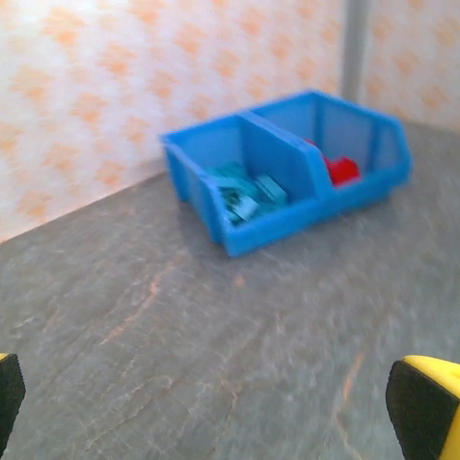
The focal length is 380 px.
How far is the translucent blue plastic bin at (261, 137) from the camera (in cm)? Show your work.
Actual size: about 35.0 cm
Edges: (182, 200), (403, 133)
Size in the image = sqrt((403 - 182)^2 + (200 - 133)^2) = 231 px
Depth = focal length * actual size / size in the image = 380 * 35.0 / 231 = 57.6 cm
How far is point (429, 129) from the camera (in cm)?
74.0
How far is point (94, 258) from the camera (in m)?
0.571
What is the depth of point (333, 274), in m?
0.476
